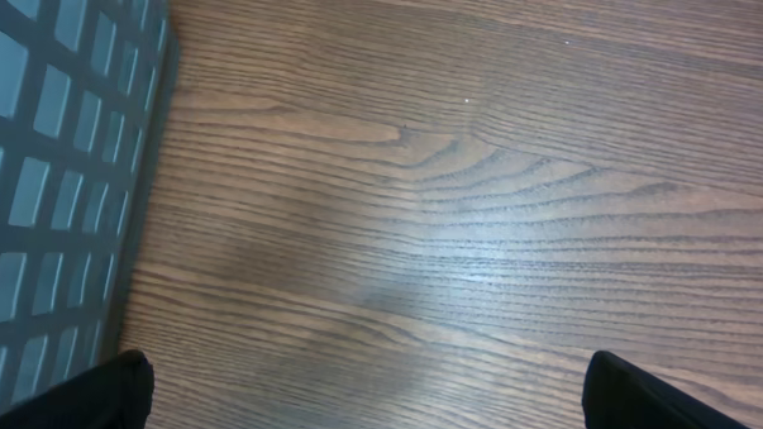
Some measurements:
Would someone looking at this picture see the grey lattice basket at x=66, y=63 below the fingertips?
No.

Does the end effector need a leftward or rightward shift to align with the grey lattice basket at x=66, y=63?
Left.

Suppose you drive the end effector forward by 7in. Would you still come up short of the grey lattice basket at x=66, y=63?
No.

